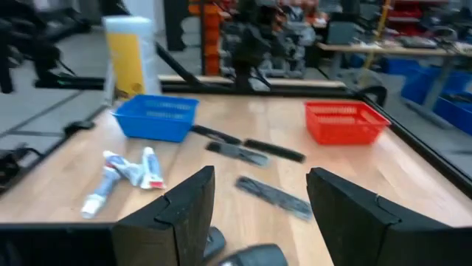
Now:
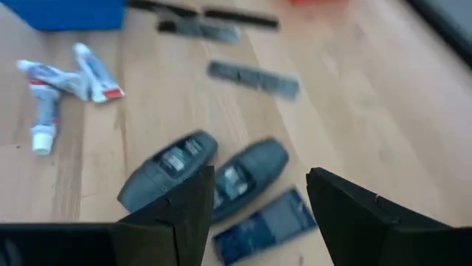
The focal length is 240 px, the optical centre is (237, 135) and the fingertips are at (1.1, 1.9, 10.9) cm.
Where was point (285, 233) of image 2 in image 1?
out of view
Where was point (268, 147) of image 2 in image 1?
[270, 253]
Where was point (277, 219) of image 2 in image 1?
out of view
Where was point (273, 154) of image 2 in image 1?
[273, 261]
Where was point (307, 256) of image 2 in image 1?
out of view
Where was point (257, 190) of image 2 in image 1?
out of view
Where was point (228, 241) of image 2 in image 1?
out of view
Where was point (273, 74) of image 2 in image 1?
[292, 196]
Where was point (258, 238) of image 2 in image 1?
out of view
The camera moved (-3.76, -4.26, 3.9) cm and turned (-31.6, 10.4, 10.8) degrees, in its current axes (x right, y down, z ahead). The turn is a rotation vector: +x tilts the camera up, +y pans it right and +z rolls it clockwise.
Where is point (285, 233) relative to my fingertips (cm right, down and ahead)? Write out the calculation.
Same point in image 1: out of view, so can't triangulate
Depth by eye: about 22.5 cm
Right of the camera = (x - centre x) * depth / focal length = (285 - 237) * 22.5 / 240 = 4.5 cm
Down from the camera = (y - centre y) * depth / focal length = (233 - 135) * 22.5 / 240 = 9.2 cm
Offset = (right, down, depth) - fingertips = (4.5, 9.2, 22.5) - (1.1, 1.9, 10.9) = (3.4, 7.3, 11.6) cm
Between the fingers? no
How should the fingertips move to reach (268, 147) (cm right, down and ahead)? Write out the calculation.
Same point in image 1: (270, 253)
Lens distortion: small
With the camera's turn undone = (270, 253) rotated by (31.6, -10.4, -10.8) degrees = (232, 109)
Disparity in y = 109 - 147 = -38 px
Pixels from centre = 109 - 135 = -26 px
Depth = (focal length * move down - pixels from centre * move ahead) / disparity = (240 * (-4.26) - (-26) * 3.9) / (-38) = (-1022.4 - (-101.4)) / (-38) = -921 / (-38) = 24.2 cm
Right of the camera = (x - centre x) * depth / focal length = (268 - 237) * 24.2 / 240 = 3.1 cm
Down from the camera = (y - centre y) * depth / focal length = (147 - 135) * 24.2 / 240 = 1.2 cm
Offset = (right, down, depth) - fingertips = (3.1, 1.2, 24.2) - (1.1, 1.9, 10.9) = (2.0, -0.7, 13.3) cm
Between the fingers? no
